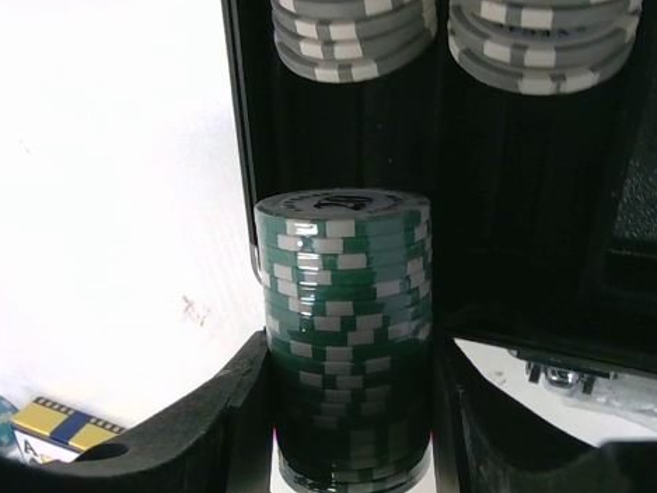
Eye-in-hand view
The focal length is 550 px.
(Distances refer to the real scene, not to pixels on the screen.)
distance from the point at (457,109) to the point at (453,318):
2.2 inches
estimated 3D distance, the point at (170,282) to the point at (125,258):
0.9 inches
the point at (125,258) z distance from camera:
9.8 inches
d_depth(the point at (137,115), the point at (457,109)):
2.5 inches
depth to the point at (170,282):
9.6 inches
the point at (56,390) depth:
12.7 inches
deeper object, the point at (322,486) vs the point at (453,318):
The point at (453,318)
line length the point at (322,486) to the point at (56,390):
9.8 inches
